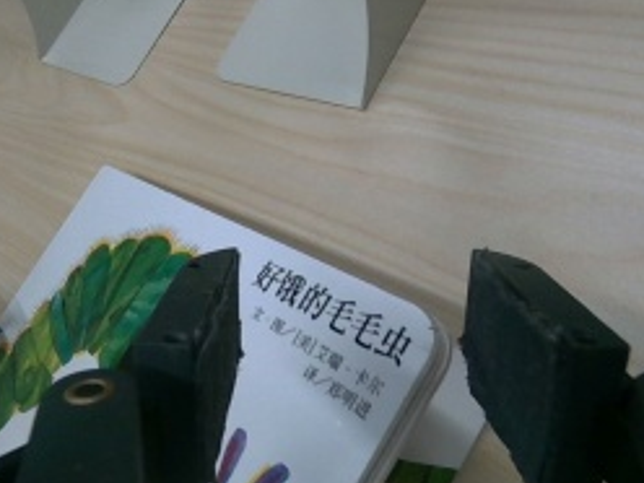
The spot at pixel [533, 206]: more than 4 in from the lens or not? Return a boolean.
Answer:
True
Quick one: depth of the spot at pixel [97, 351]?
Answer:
The spot at pixel [97, 351] lies at roughly 20.5 cm from the camera.
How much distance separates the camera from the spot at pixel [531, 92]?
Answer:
From the lens, the spot at pixel [531, 92] is about 18.8 cm away.
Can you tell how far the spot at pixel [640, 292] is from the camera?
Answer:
The camera sees the spot at pixel [640, 292] at a depth of 15.1 cm.
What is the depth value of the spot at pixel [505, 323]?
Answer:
The z-distance from the camera to the spot at pixel [505, 323] is 8.4 cm.
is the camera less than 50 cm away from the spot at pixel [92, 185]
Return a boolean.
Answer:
True
